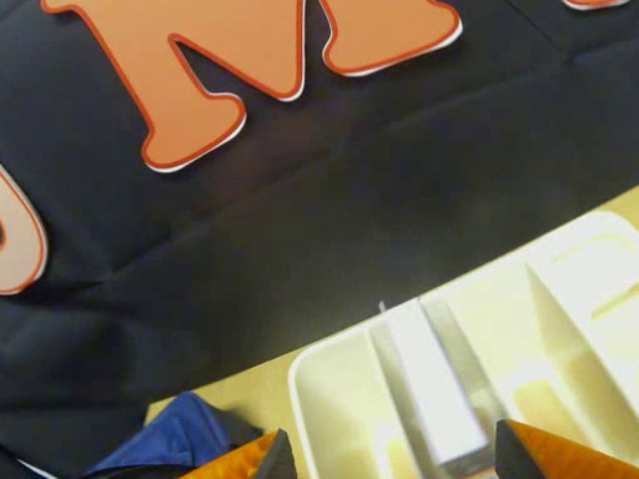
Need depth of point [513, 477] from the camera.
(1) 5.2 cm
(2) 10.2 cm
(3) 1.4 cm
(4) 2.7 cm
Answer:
(2) 10.2 cm
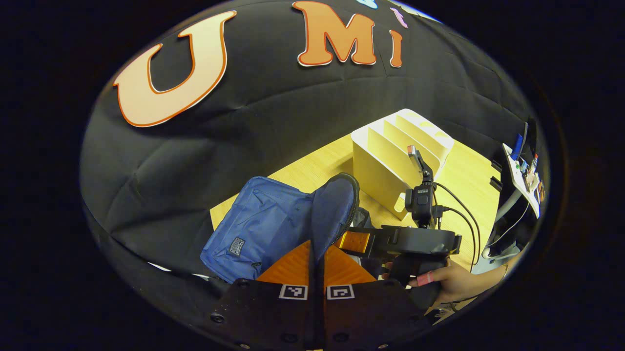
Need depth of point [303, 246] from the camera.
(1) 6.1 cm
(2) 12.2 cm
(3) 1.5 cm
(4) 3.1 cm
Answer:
(2) 12.2 cm
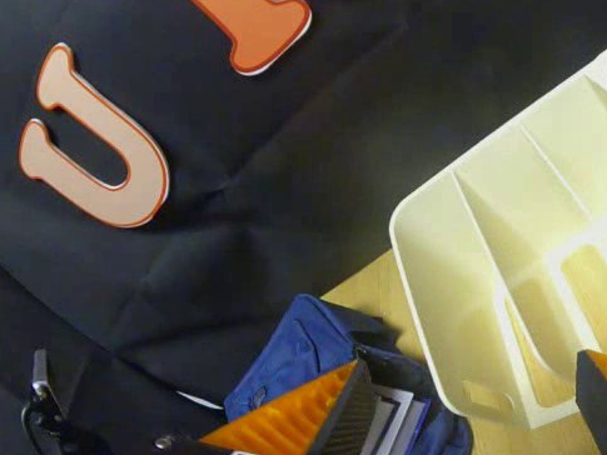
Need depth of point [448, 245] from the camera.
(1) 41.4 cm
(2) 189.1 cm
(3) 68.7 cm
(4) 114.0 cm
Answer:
(1) 41.4 cm
